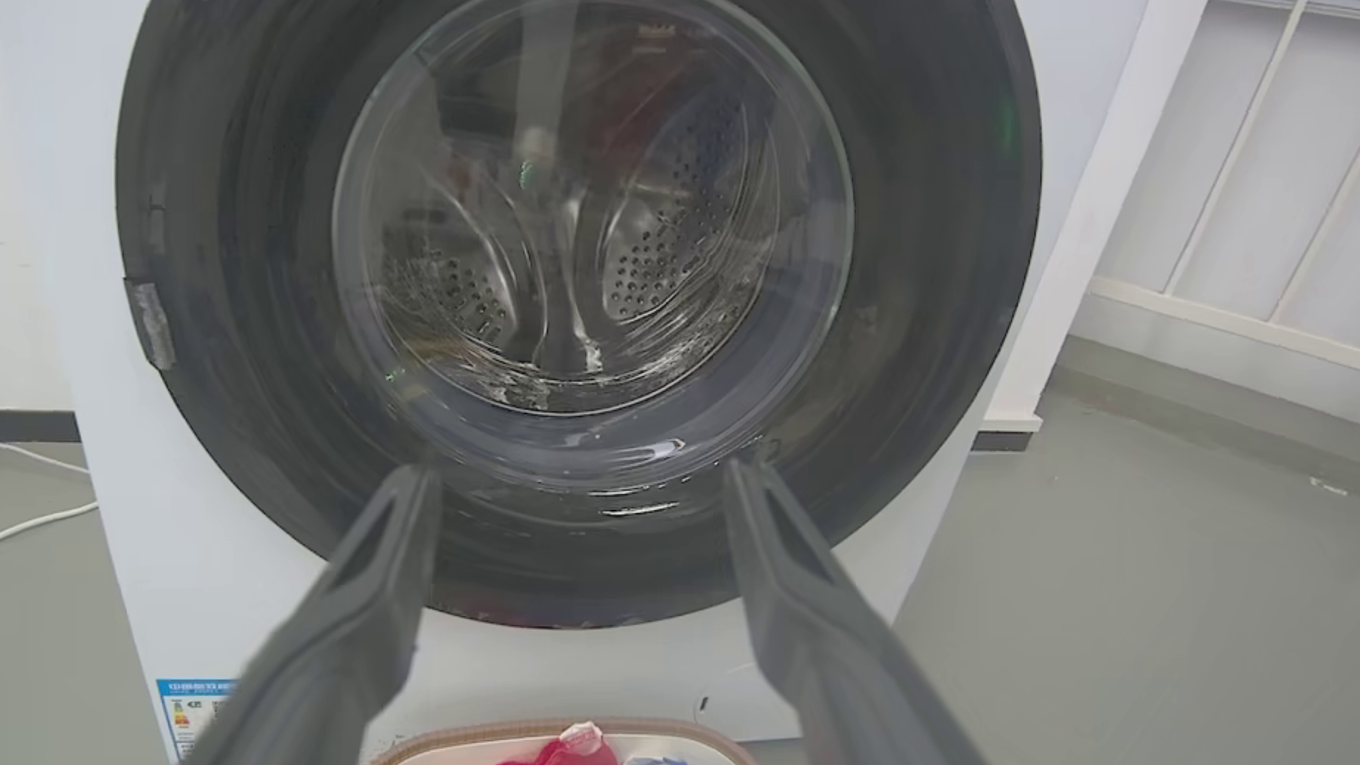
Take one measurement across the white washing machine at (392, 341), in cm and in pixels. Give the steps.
Physical size ≈ 54.6 cm
Edge pixels: (61, 341), (1004, 341)
Size in the image = 1004 - 61 = 943 px
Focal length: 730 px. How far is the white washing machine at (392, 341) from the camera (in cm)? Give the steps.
Distance from the camera = focal length × physical size / size in the image = 730 × 54.6 / 943 = 42.3 cm
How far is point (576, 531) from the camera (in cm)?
49.5
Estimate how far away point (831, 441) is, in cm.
47.6
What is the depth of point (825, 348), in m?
0.461
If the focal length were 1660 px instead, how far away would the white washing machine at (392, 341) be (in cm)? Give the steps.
Distance from the camera = focal length × physical size / size in the image = 1660 × 54.6 / 943 = 96.1 cm
